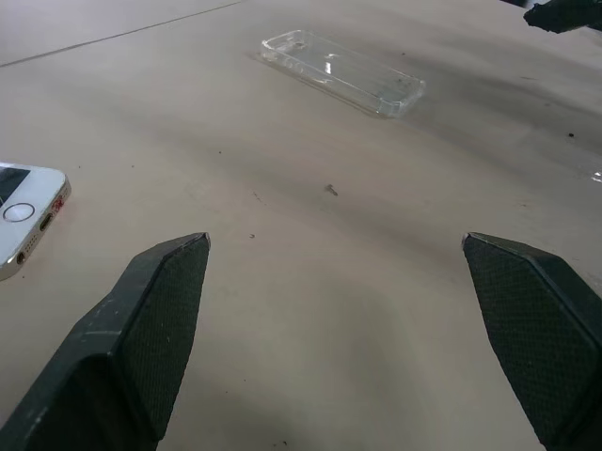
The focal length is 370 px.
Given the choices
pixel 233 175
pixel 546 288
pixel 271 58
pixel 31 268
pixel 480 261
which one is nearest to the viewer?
pixel 546 288

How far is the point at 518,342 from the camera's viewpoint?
0.075m

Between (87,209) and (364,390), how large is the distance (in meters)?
0.129

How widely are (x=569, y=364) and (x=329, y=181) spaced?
0.456 ft

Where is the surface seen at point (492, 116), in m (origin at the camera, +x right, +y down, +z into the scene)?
(0.142, -0.083, 0.273)

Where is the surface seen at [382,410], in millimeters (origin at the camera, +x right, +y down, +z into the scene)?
(24, 55, 111)

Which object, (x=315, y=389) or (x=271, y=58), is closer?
(x=315, y=389)

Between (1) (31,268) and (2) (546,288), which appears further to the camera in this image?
(1) (31,268)

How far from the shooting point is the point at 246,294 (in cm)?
13.3

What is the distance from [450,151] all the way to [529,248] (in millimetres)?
162

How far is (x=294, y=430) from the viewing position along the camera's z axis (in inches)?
4.06

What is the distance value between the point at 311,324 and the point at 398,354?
0.101 feet

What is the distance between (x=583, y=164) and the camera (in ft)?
0.802

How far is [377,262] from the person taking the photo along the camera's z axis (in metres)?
0.154

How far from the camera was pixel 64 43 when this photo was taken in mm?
250

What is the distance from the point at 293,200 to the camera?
175 millimetres

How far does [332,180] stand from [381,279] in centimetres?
6.4

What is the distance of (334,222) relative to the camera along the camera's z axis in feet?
0.554

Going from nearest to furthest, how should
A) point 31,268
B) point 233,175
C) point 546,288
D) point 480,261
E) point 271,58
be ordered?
point 546,288 < point 480,261 < point 31,268 < point 233,175 < point 271,58

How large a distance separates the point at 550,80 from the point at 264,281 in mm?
359

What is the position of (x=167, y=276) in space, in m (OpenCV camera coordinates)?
(-0.026, 0.010, 0.073)

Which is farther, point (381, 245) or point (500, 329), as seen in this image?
point (381, 245)

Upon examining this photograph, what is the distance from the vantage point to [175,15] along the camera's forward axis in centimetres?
31.6
